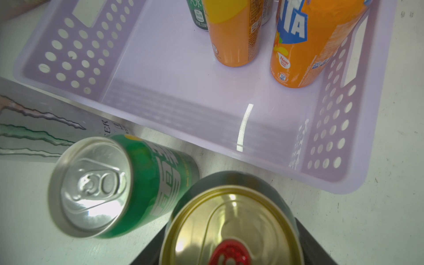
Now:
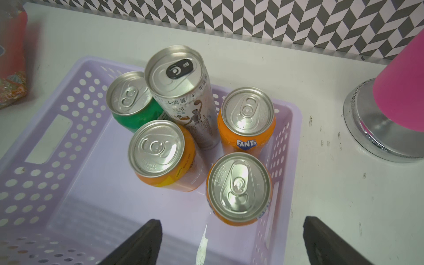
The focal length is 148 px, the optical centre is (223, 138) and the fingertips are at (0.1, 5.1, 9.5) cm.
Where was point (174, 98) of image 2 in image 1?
out of view
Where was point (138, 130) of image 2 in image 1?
out of view
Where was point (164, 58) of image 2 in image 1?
out of view
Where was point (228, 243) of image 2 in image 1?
[276, 110]
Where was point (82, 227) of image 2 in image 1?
[131, 105]
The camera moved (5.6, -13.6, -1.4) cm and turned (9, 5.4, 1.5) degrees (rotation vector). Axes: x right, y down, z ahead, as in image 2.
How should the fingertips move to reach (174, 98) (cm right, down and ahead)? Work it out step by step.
In image 1: out of view, so can't triangulate
Depth by eye ≈ 12.7 cm
Right of the camera = (x − centre x) × depth ÷ focal length = (174 − 223) × 12.7 ÷ 148 = -4.2 cm
Down from the camera = (y − centre y) × depth ÷ focal length = (98 − 138) × 12.7 ÷ 148 = -3.4 cm
Offset = (right, down, depth) − fingertips = (-4.2, -3.4, 12.7) − (0.1, 5.1, 9.5) = (-4.3, -8.5, 3.2) cm
Between the fingers? no
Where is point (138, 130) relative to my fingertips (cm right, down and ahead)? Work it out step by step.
In image 1: out of view, so can't triangulate
Depth by eye ≈ 14.7 cm
Right of the camera = (x − centre x) × depth ÷ focal length = (138 − 223) × 14.7 ÷ 148 = -8.4 cm
Down from the camera = (y − centre y) × depth ÷ focal length = (130 − 138) × 14.7 ÷ 148 = -0.8 cm
Offset = (right, down, depth) − fingertips = (-8.4, -0.8, 14.7) − (0.1, 5.1, 9.5) = (-8.5, -5.9, 5.2) cm
Between the fingers? no
